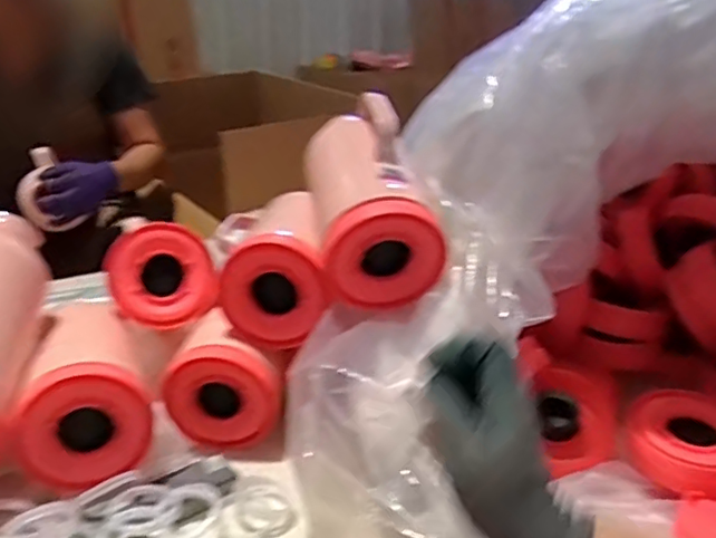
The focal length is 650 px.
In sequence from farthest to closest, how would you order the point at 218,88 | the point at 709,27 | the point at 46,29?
the point at 218,88 → the point at 46,29 → the point at 709,27

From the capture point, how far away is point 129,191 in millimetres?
1442

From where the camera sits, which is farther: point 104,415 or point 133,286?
point 133,286

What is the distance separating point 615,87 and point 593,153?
3.25 inches

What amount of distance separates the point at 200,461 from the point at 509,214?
447 mm

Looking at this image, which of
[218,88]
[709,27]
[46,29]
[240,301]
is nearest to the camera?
[709,27]

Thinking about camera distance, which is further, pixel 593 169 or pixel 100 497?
pixel 593 169

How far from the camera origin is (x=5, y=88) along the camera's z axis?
1364 mm

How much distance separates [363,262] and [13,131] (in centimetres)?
106.3

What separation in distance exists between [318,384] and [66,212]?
856mm

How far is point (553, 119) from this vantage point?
2.306 feet

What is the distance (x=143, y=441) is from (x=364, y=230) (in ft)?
1.012

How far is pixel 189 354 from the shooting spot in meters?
0.723

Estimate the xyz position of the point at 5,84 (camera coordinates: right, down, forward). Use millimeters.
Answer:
(-735, -384, 1359)

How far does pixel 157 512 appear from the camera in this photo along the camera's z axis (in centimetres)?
61.9

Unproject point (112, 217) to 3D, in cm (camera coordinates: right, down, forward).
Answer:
(-51.0, -10.8, 135.5)

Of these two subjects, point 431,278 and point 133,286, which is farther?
point 133,286

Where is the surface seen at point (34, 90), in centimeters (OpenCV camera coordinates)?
(-68.0, -37.3, 137.1)

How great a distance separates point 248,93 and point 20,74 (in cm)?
63.5

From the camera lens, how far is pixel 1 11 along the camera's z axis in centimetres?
130.8

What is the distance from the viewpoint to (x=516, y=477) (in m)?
0.376

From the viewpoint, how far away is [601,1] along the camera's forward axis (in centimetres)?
60.2

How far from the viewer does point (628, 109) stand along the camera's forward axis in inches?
27.38
